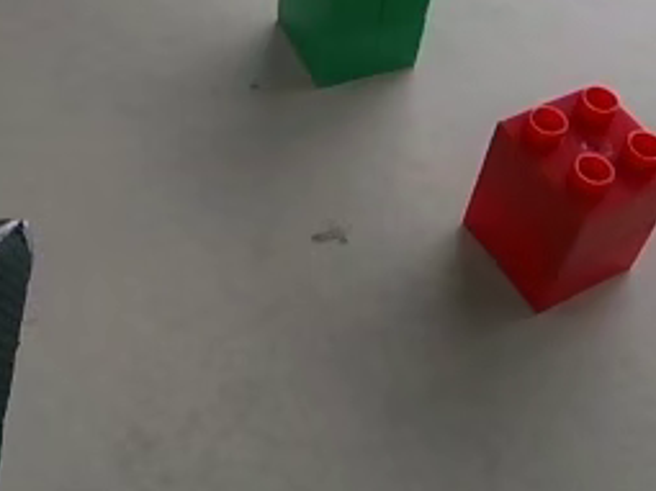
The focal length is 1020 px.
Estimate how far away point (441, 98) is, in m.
0.278
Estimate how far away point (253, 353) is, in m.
0.219
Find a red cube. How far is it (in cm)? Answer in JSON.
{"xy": [574, 188], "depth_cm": 21.1}
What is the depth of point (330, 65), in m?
0.273
